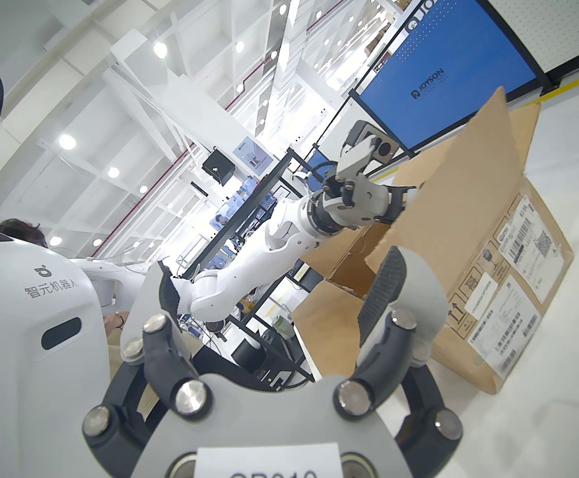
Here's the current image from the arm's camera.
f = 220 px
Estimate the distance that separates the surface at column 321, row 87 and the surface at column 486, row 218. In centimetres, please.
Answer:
about 655.8 centimetres
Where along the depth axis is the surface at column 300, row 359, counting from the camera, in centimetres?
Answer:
about 98.7 centimetres
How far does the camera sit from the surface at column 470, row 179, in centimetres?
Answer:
about 22.6 centimetres
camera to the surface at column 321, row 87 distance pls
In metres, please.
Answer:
about 5.495 metres
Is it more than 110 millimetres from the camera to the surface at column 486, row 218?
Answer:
yes
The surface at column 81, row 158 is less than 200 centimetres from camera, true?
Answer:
no
